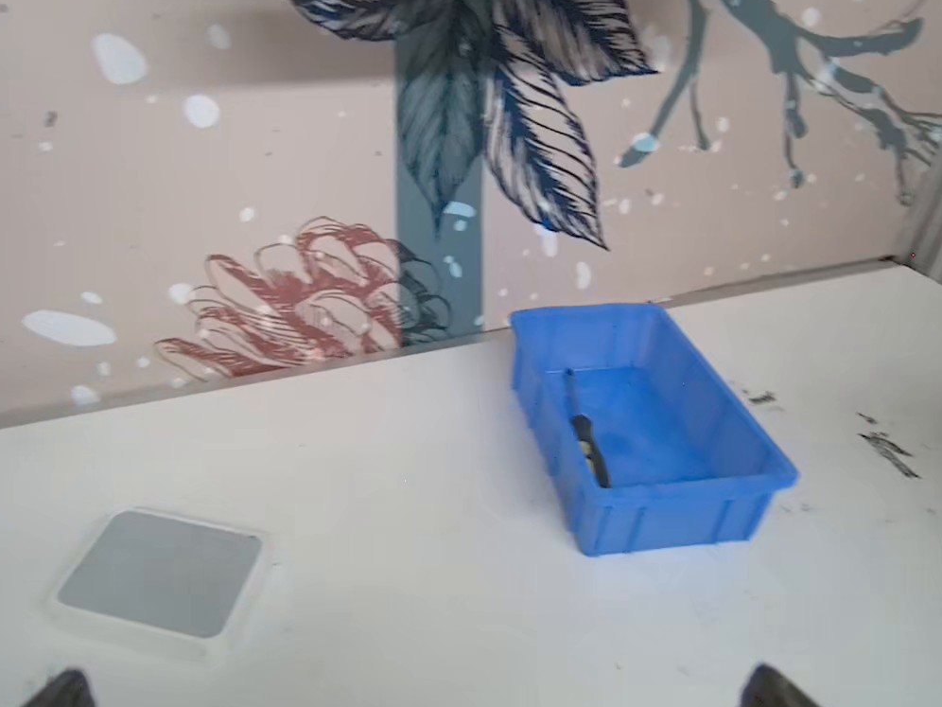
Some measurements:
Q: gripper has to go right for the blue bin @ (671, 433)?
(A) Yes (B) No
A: A
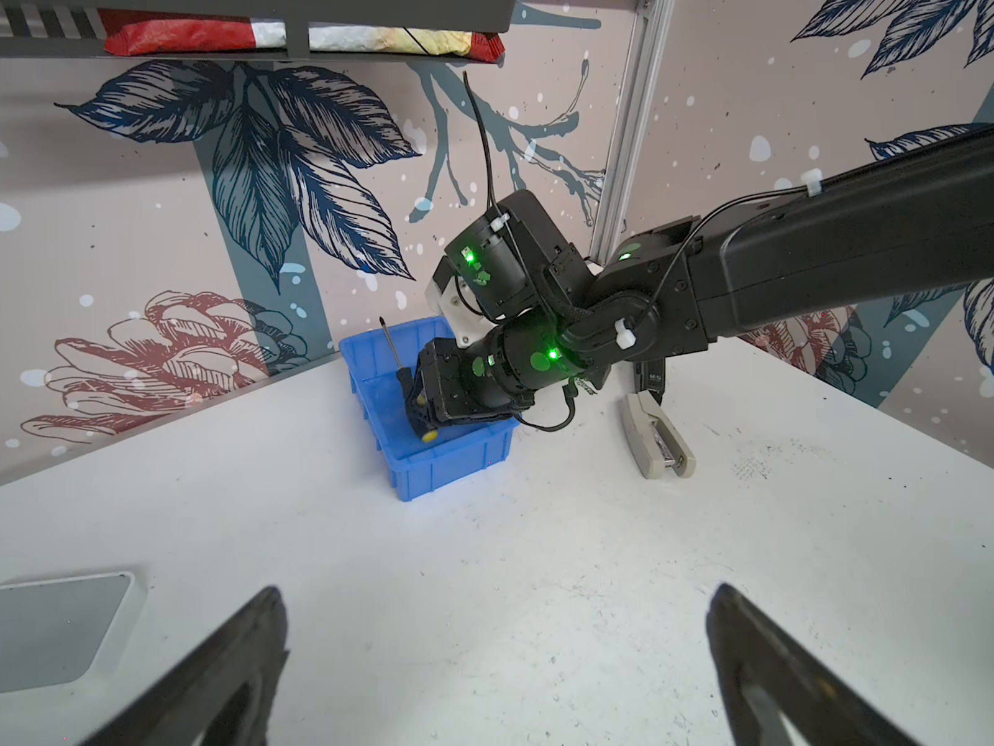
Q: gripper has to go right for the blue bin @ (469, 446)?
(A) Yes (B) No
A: B
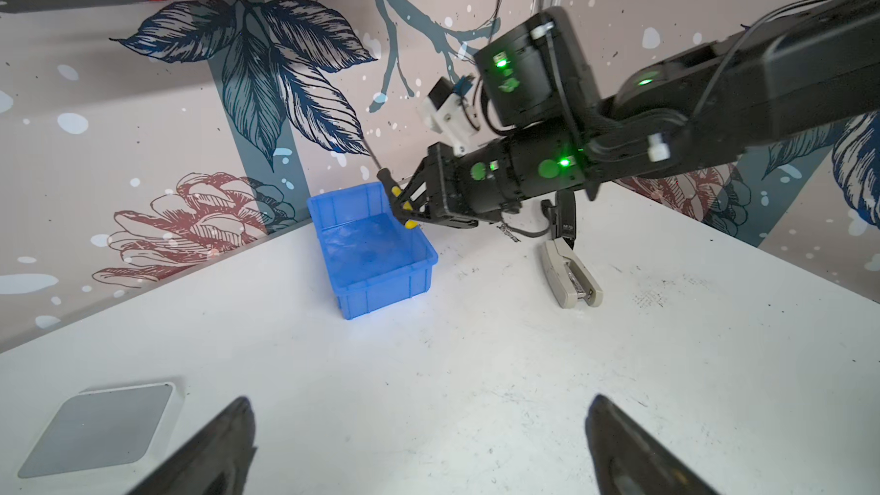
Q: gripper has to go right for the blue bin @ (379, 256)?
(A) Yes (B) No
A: B
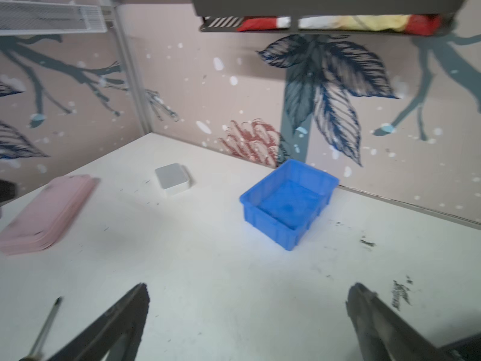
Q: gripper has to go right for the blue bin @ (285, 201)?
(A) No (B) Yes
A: B
